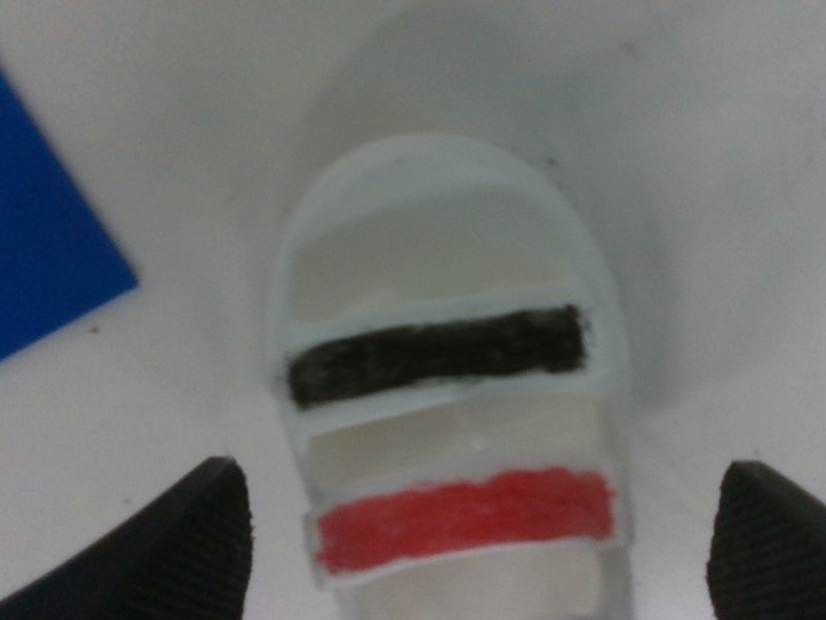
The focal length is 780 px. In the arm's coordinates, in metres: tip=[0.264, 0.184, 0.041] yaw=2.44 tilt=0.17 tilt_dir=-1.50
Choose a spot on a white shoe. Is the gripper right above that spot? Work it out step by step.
White shoe: pixel (449, 396)
Going straight down, the gripper lands at: (482, 515)
Offset right in the image ≈ -0.004 m
Offset up in the image ≈ 0.020 m
Image right, in the arm's axes = (cos(yaw), sin(yaw)) = (cos(2.44), sin(2.44)) = (-0.764, 0.645)
Image up, in the arm's axes = (-sin(yaw), cos(yaw)) = (-0.645, -0.764)
Move = offset right × image right + offset up × image up = -0.004 × (-0.764, 0.645) + 0.020 × (-0.645, -0.764) = (-0.010, -0.018) m
Goal = tip + move = (0.264, 0.184) + (-0.010, -0.018) = (0.254, 0.166) m
Distance to move = √((-0.010)² + (-0.018)²) = 0.021 m
Lined up (within 0.02 m)? 0.021 ≥ 0.02, so no
